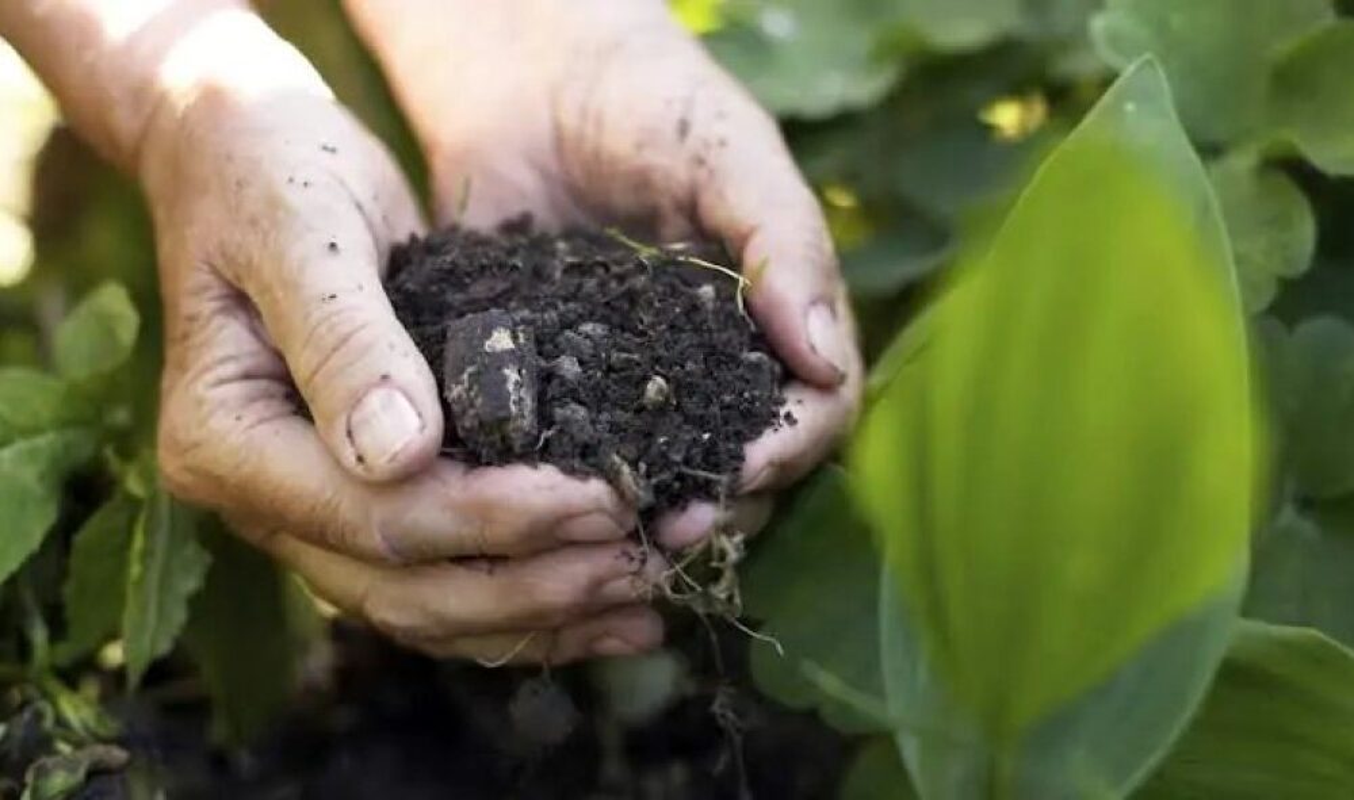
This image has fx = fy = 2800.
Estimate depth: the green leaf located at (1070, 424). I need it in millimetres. 481
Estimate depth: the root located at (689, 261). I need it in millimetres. 677
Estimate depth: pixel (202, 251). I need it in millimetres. 686
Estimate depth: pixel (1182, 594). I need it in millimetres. 489
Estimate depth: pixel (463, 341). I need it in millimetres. 624
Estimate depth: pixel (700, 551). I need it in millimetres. 628
